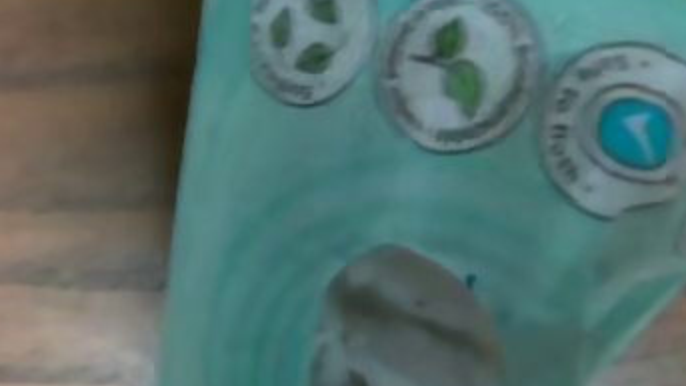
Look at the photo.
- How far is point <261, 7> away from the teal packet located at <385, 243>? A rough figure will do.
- 1 inch
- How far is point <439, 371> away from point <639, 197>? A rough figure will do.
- 1 inch
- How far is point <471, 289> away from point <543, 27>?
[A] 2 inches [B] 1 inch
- [B]
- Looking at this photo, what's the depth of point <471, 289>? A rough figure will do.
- 3 inches
